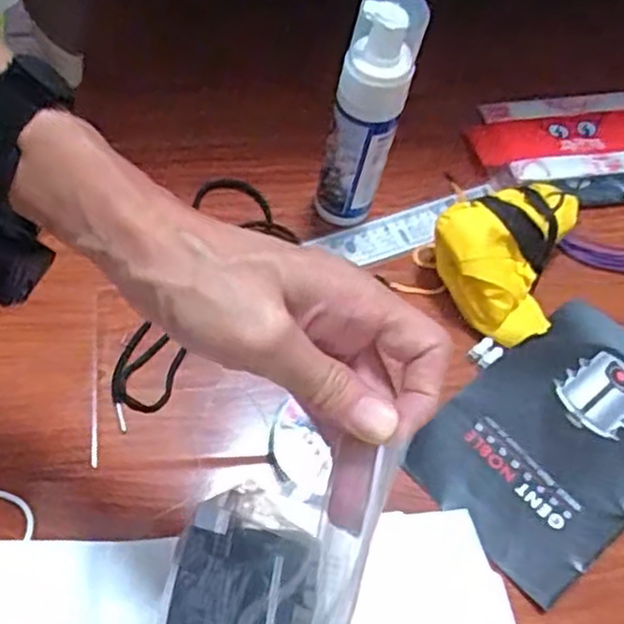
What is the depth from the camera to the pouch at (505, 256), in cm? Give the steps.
Edges: (505, 188), (506, 349)
True size across the line of sight ~ 12.0 cm
Apparent size = sqrt((506 - 505)**2 + (349 - 188)**2) = 161 px
Focal length ~ 720 px
Depth = focal length * true size / apparent size = 720 * 12.0 / 161 = 53.7 cm
